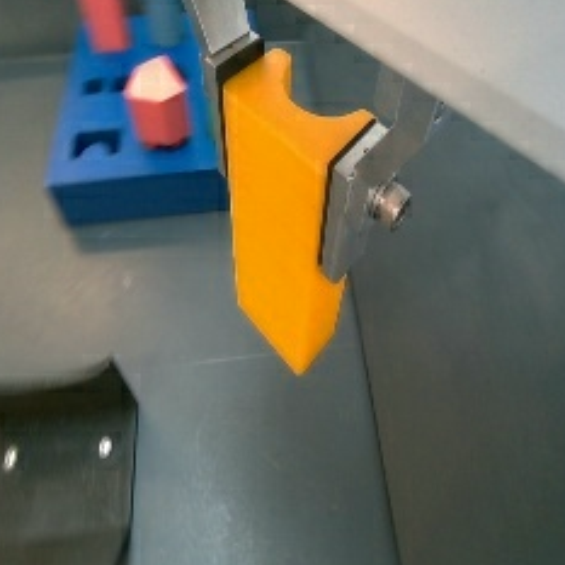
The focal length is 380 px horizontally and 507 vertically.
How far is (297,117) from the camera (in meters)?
0.121

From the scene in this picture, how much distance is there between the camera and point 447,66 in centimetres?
6.9

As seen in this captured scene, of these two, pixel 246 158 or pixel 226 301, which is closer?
pixel 246 158

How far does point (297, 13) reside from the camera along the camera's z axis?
552 mm

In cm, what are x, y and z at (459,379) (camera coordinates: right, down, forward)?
(13.2, 5.4, 28.6)

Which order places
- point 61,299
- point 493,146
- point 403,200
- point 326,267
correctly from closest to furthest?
point 403,200, point 326,267, point 493,146, point 61,299

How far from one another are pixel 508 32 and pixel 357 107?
40.4 cm

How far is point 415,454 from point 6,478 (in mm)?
326

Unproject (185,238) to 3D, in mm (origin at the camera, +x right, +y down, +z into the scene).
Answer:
(-106, -36, 410)

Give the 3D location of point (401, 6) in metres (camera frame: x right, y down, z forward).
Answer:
(0.022, -0.039, 0.071)

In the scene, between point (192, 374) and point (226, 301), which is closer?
point (192, 374)

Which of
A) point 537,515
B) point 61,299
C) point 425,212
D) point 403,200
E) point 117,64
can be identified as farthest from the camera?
point 117,64

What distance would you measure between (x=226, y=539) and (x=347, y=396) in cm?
13.6

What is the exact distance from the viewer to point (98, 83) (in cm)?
44.6

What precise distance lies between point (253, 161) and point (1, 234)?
40.4cm

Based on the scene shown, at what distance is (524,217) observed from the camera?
0.917 feet

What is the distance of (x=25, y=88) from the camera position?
507 millimetres

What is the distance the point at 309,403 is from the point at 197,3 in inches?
10.76

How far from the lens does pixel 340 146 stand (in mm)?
114

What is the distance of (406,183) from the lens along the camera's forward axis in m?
0.366

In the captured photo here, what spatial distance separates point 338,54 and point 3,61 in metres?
0.480

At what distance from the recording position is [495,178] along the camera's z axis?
0.302 meters
